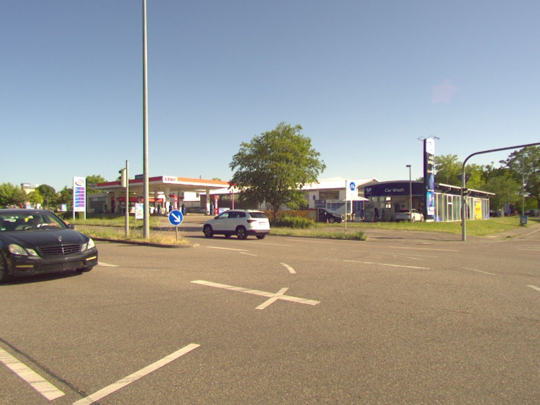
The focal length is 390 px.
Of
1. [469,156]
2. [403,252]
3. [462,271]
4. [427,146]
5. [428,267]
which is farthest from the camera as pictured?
[427,146]

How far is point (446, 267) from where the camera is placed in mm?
10205

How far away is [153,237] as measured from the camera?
53.4 ft

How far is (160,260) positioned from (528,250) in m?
15.6

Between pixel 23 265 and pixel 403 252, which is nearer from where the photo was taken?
pixel 23 265

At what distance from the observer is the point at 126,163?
56.6ft

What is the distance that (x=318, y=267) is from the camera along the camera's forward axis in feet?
31.5

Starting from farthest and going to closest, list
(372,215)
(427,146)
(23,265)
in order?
(372,215)
(427,146)
(23,265)

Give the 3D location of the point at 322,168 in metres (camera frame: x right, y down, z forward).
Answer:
(4.45, -2.85, 33.18)

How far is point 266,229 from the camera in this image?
767 inches

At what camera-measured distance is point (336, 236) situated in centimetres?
2467

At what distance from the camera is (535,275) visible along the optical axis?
356 inches

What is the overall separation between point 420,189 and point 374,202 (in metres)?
11.3

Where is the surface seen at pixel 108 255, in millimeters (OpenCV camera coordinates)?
(-5104, 1638, 12063)

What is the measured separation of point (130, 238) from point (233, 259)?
740cm

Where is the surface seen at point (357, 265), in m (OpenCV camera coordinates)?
(2.26, 1.58, 10.20)

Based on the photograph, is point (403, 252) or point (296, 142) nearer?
point (403, 252)

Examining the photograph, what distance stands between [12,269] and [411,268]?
9.10 meters

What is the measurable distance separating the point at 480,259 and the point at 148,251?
1115 centimetres

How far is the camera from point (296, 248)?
54.0 ft

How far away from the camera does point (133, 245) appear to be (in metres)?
15.5

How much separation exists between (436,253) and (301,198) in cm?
1910

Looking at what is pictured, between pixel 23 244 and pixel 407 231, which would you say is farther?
pixel 407 231
